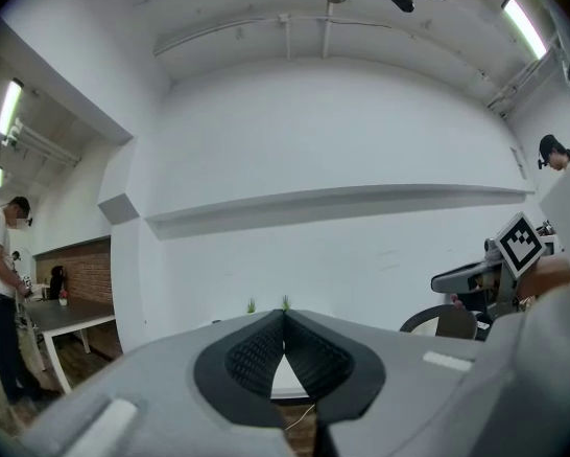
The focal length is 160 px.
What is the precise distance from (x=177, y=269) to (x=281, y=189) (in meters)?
0.93

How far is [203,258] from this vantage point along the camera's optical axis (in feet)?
3.32

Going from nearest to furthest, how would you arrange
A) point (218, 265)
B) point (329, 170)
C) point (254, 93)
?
1. point (329, 170)
2. point (218, 265)
3. point (254, 93)

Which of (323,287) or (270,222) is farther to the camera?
(270,222)

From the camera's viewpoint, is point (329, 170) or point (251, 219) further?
point (251, 219)

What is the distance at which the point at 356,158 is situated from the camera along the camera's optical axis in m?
0.93

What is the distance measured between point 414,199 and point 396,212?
24.1cm

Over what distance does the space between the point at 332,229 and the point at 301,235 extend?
0.696ft

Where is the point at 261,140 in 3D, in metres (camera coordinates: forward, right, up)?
(0.983, -0.156, 0.593)

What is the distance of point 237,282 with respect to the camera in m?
0.97

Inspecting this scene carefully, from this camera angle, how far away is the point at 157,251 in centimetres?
100.2

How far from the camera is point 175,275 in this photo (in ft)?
3.26

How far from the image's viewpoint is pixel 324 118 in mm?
1009

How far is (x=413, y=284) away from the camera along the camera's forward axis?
916 mm

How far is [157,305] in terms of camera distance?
880 millimetres

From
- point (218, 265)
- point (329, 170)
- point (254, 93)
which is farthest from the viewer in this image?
point (254, 93)

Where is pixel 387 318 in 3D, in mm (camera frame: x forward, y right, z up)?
(884, 715, -616)

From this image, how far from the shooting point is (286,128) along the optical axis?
39.29 inches

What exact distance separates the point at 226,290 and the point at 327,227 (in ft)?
2.60

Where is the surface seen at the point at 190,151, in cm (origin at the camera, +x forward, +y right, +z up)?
(99.9, -69.4, 57.7)

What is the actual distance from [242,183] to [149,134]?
1.05 meters

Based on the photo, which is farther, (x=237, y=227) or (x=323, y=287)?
(x=237, y=227)

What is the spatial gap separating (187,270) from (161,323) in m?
0.47
